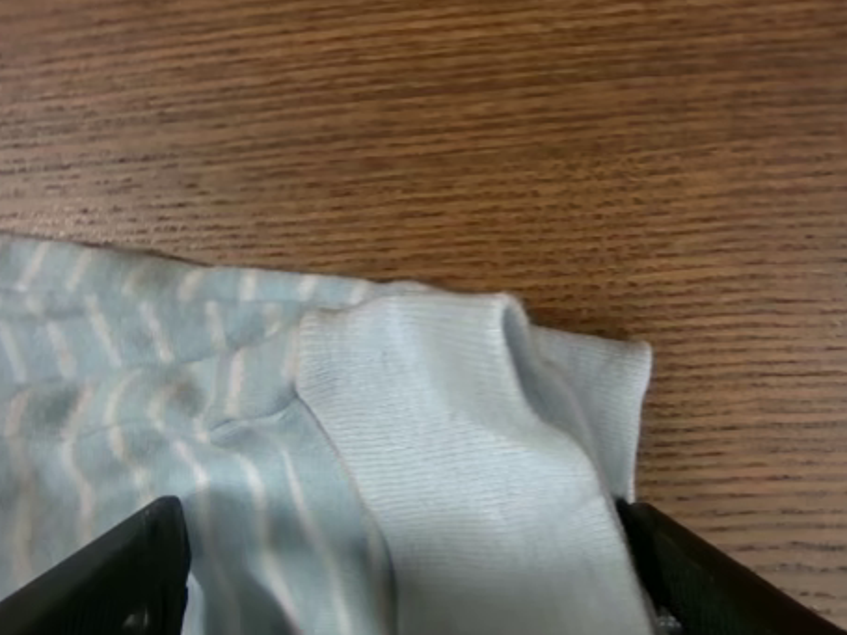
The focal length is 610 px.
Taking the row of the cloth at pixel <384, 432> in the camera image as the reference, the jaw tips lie below it.
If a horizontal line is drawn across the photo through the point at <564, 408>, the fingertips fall below it.
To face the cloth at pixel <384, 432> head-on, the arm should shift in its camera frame up.
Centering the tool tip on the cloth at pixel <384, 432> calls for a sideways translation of 4 millimetres left.
